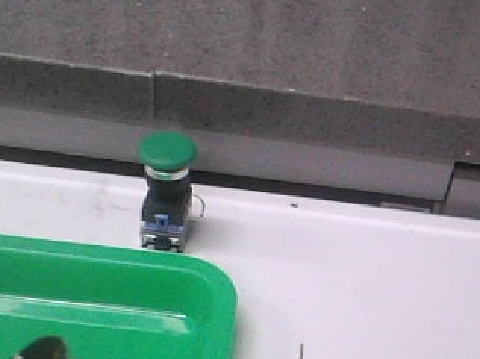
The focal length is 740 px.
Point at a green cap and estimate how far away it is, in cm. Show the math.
Position in the image: (168, 152)
Edge pixels: (140, 152), (196, 152)
Size in the image = 196 − 140 = 56 px
True size ≈ 3.6 cm
Distance from the camera = focal length × true size ÷ size in the image = 740 × 3.6 ÷ 56 = 47.6 cm
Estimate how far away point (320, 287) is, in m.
0.50
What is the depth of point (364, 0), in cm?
67.0
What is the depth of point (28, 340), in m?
0.44
